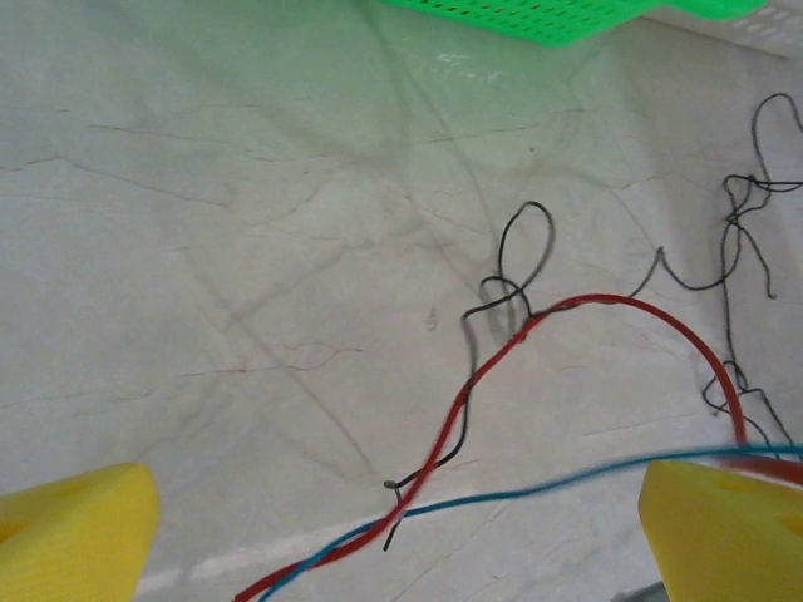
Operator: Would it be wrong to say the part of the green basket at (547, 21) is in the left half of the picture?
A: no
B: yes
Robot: B
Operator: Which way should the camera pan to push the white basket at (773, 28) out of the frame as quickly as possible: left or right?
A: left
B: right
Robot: A
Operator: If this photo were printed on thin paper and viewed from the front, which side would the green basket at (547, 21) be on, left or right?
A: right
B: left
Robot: A
